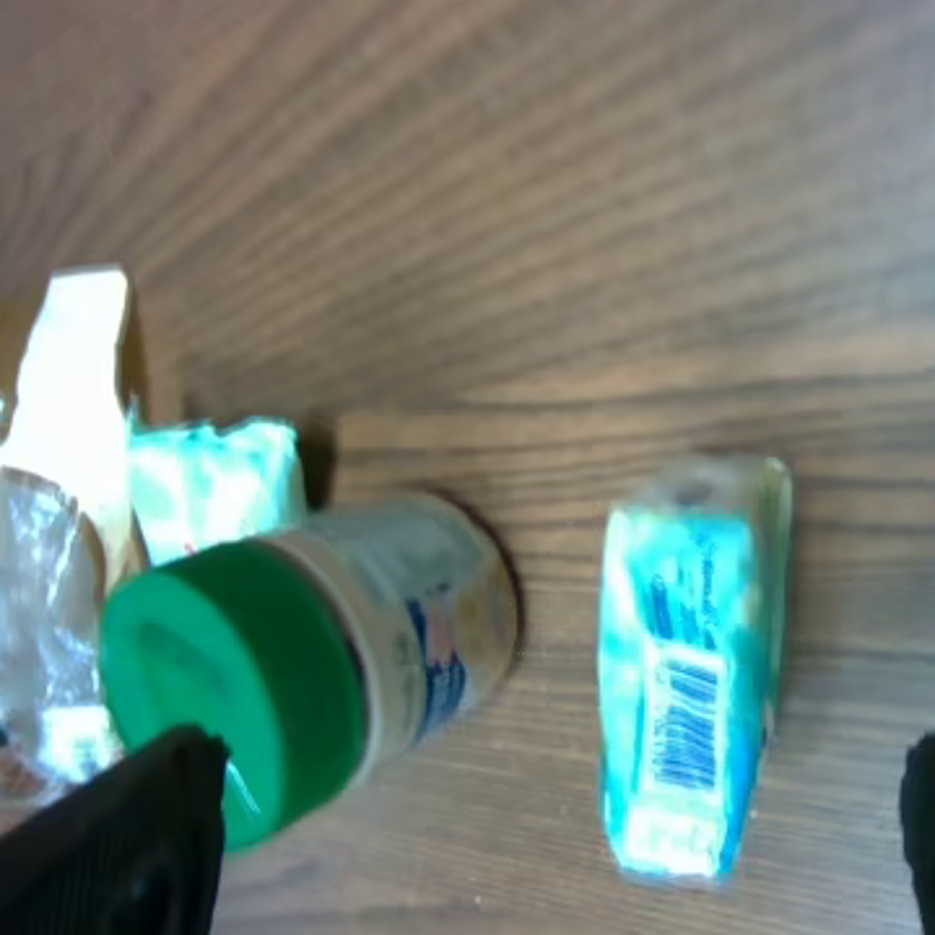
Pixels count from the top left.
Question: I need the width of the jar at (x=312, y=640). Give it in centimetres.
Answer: 5.9 centimetres

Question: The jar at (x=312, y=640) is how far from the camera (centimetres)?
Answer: 17.8 centimetres

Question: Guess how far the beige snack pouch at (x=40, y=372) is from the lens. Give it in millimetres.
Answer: 306 millimetres

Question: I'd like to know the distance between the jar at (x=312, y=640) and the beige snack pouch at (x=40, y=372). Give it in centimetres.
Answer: 20.4 centimetres

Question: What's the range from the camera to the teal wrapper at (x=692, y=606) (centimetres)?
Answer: 15.1 centimetres

